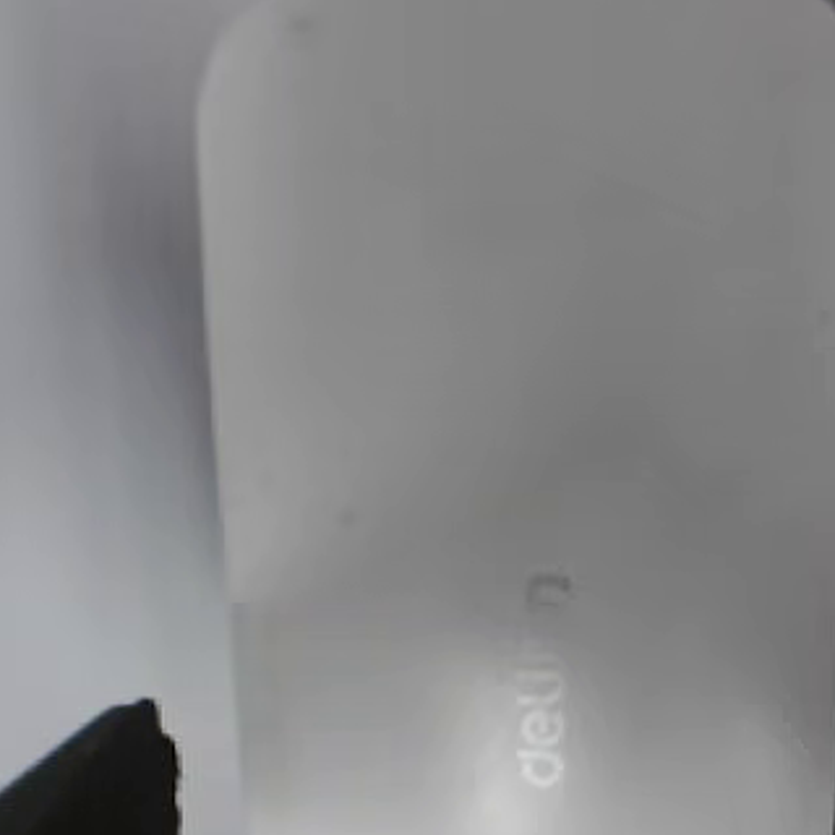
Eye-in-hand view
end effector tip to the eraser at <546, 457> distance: 1.2 in
